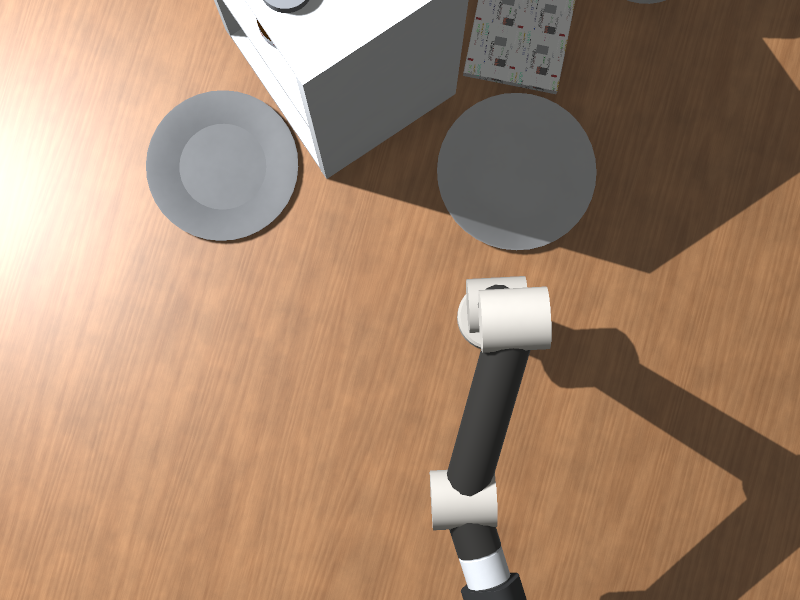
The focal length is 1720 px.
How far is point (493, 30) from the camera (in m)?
2.544
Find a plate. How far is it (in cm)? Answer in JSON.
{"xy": [516, 171], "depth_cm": 254.0}
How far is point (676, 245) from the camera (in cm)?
253.2
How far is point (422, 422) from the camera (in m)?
2.506
